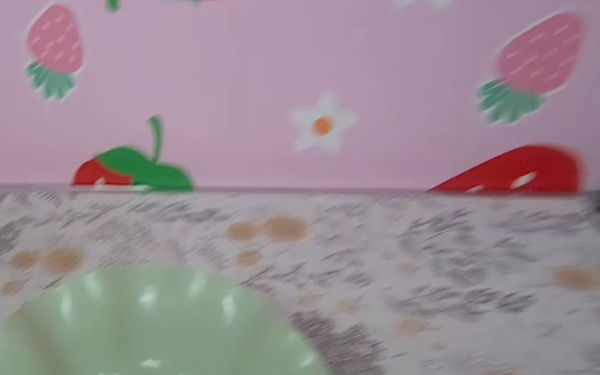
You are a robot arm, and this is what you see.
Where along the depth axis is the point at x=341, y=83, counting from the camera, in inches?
around 22.1in
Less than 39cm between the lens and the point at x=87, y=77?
no
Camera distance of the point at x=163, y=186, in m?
around 0.602m
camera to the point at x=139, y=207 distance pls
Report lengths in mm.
around 540mm
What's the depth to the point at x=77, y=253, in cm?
around 46.9cm
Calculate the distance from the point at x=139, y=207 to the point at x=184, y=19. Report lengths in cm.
around 18.0cm
